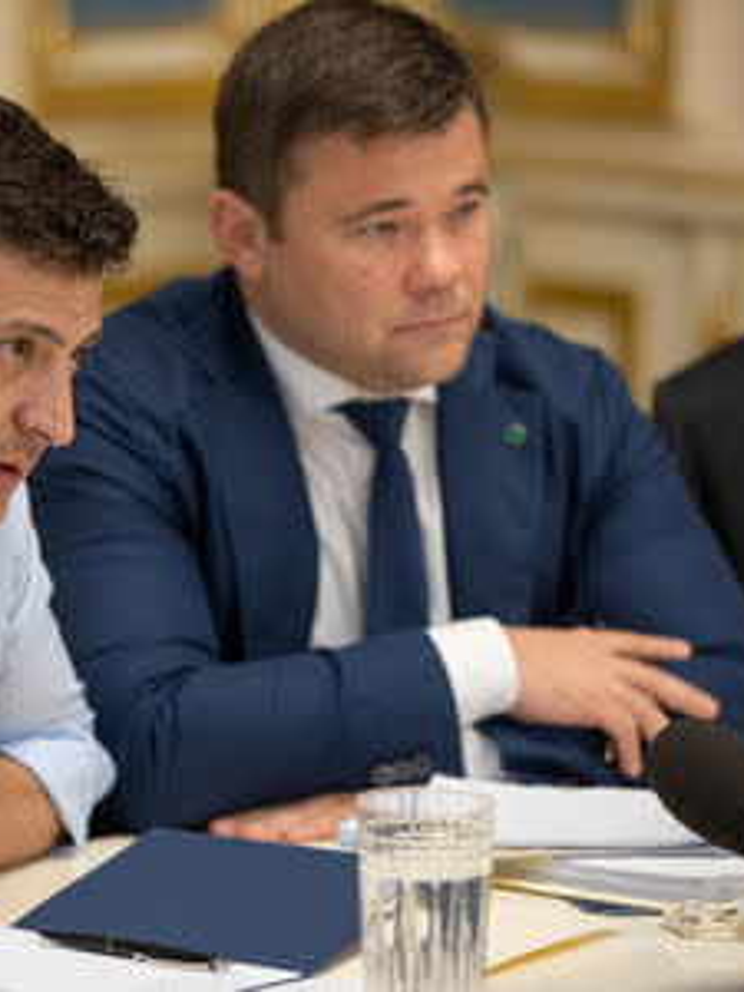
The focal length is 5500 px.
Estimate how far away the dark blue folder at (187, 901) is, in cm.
313.2
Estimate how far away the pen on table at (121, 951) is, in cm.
304.8
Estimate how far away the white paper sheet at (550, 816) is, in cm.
326.4
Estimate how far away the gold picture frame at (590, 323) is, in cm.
679.8
